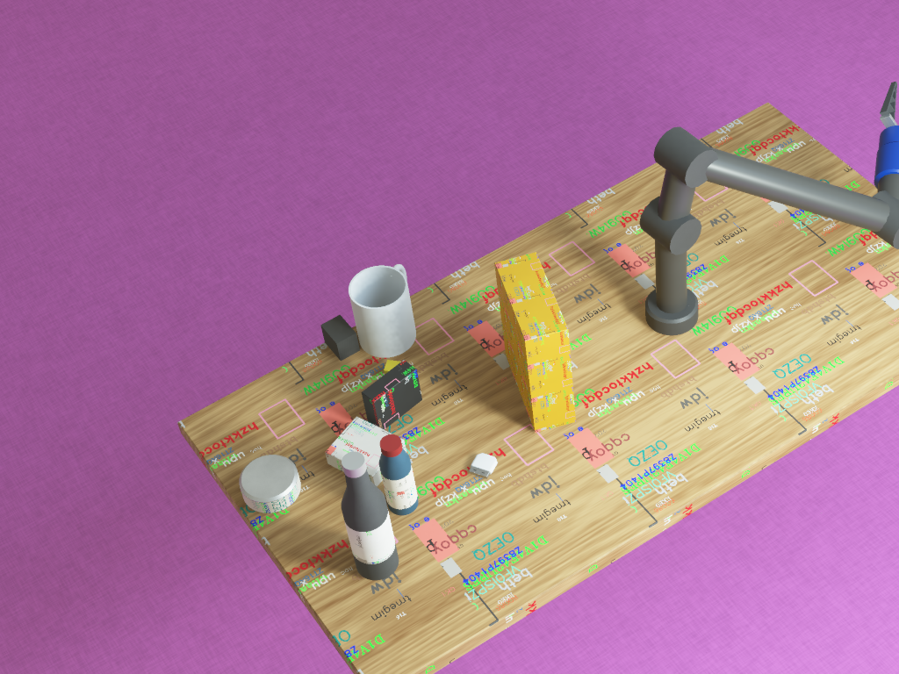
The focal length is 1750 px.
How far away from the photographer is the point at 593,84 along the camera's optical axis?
4.278 m

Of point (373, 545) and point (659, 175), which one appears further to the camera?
point (659, 175)

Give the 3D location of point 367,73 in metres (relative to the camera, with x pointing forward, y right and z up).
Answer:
(4.397, -0.206, 0.662)

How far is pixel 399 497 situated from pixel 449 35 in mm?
2255

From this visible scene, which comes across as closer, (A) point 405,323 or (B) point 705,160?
(B) point 705,160

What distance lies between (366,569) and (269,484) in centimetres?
20.6

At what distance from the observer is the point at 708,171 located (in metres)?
2.434

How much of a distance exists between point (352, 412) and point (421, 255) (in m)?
1.379

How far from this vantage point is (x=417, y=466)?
99.47 inches

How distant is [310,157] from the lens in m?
4.210

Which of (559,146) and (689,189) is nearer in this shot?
(689,189)

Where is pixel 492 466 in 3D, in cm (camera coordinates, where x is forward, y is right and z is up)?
(250.2, 6.1, -18.5)

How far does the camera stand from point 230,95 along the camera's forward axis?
4.397m

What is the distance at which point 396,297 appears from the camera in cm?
269.1

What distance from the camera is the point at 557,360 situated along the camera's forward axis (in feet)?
8.003

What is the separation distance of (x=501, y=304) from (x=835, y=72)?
1.973 meters

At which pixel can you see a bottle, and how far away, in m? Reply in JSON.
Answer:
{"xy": [397, 476], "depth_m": 2.403}

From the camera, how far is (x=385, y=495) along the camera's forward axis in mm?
2460
